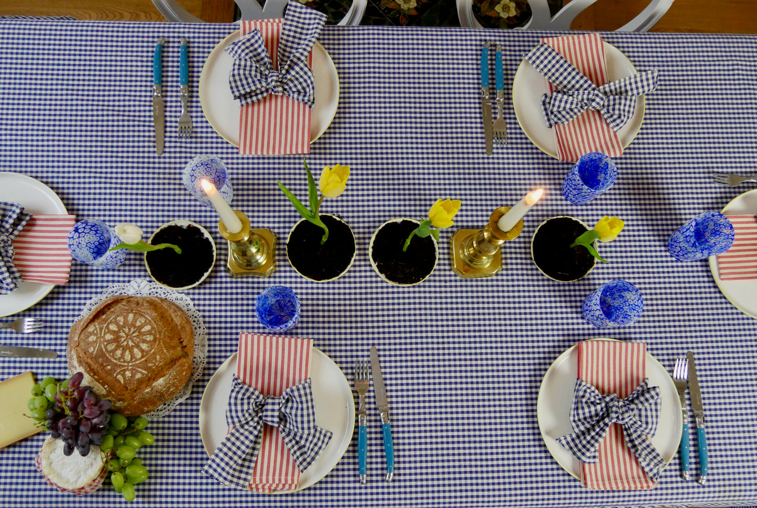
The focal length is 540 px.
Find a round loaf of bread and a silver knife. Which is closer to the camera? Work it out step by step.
Round loaf of bread: at (133, 351), depth ~ 85.0 cm
Silver knife: at (698, 418), depth ~ 98.8 cm
Comparison: 85.0 < 98.8
Closer to the camera: round loaf of bread
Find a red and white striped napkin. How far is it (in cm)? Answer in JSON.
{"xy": [273, 380], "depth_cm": 94.8}
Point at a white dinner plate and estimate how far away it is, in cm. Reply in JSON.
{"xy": [326, 412], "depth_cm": 96.0}
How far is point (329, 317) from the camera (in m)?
1.003
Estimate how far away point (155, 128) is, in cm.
104.4
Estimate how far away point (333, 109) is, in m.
1.042
